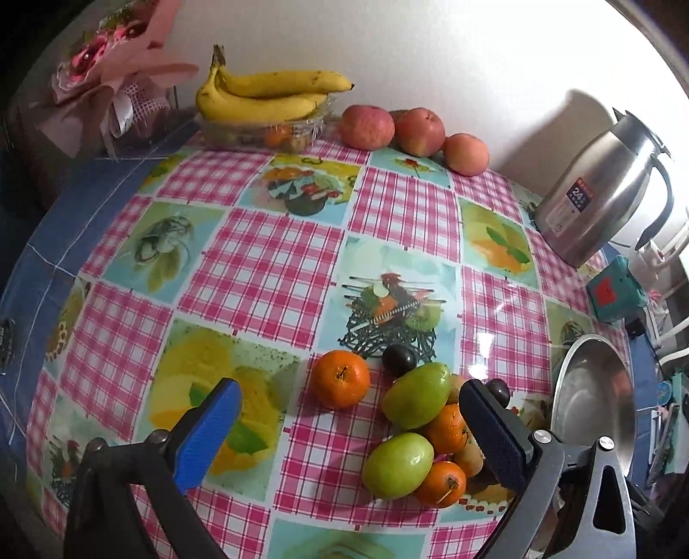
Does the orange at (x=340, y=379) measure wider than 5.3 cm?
no
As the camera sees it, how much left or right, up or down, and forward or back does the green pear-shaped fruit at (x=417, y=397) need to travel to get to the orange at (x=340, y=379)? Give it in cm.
4.9 cm to the left, 1.2 cm up, 0.3 cm forward
